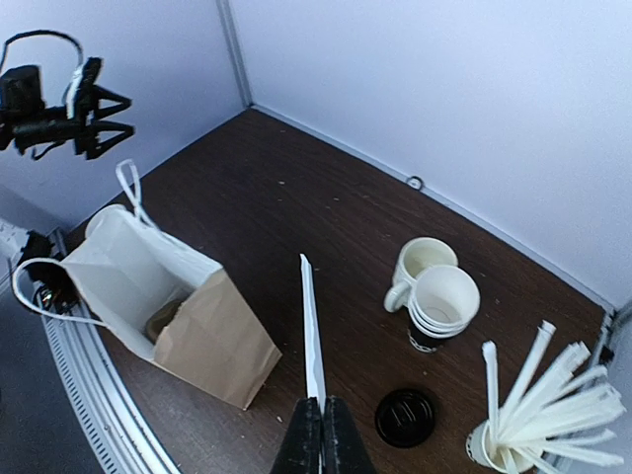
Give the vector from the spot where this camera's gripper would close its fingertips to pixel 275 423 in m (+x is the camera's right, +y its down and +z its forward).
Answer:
(-0.070, 0.227, 0.352)

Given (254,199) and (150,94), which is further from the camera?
(150,94)

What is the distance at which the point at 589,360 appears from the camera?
0.44 m

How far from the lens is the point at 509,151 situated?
0.52m

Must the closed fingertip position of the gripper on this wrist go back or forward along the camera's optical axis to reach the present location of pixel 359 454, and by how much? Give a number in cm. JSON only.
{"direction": "back", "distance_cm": 2.9}

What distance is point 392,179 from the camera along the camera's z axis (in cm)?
72.9

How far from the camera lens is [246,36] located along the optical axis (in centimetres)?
78.6

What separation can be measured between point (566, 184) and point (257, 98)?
2.782 ft

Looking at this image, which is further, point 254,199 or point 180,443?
point 254,199

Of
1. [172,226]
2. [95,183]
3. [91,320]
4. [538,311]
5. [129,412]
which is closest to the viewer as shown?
[129,412]

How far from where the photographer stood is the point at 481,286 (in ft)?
1.81

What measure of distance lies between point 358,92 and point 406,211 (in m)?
0.28

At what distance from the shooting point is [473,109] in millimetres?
516

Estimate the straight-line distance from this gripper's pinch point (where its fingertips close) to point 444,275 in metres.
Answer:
0.36

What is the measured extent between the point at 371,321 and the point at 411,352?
0.272 feet

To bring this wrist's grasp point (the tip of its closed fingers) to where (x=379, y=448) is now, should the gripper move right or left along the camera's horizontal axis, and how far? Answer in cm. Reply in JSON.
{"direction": "right", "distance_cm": 8.3}

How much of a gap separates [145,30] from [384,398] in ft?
3.25

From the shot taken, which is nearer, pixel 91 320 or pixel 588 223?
pixel 588 223

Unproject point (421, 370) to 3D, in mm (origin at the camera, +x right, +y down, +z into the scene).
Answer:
(155, 210, 474)

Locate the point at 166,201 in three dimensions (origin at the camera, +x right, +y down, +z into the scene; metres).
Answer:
(-0.375, -0.080, 0.752)

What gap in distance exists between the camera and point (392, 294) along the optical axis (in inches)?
20.26

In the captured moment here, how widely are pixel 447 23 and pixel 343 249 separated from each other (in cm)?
44.4

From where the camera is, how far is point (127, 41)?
0.67 m

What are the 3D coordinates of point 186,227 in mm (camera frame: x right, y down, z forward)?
(-296, -16, 696)

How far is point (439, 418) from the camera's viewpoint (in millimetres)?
425

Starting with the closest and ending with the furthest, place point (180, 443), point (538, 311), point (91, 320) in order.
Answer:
1. point (180, 443)
2. point (538, 311)
3. point (91, 320)

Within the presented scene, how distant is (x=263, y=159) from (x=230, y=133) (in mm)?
173
